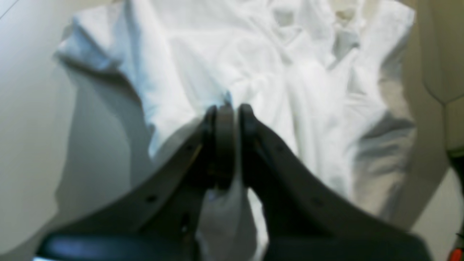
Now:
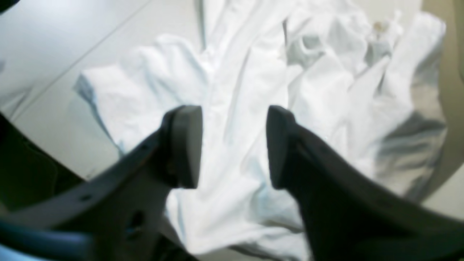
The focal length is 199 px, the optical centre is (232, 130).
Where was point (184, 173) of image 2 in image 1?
on the gripper
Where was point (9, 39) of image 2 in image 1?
out of view
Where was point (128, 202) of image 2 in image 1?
on the gripper
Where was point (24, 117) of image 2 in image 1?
out of view
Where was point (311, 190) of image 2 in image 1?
on the gripper
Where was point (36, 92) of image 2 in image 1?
out of view
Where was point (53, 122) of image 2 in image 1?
out of view
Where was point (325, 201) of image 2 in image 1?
on the gripper
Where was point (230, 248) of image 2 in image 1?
out of view
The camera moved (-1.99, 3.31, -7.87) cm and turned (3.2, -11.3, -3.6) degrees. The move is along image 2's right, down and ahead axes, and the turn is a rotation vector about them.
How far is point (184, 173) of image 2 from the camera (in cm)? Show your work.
Same point in image 1: it moves with the camera, so can't triangulate
Estimated depth ≈ 8.9 cm
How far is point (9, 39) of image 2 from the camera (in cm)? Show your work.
Same point in image 1: out of view, so can't triangulate
Estimated depth ≈ 27.1 cm
